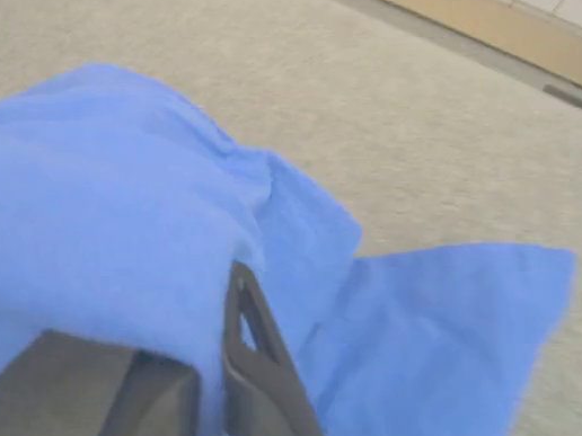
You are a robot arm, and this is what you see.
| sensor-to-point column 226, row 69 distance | 262 mm |
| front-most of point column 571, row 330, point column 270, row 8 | Point column 571, row 330 |
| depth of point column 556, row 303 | 217 mm |
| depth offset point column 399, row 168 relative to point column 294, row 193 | 39 mm |
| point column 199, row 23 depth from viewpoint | 276 mm |
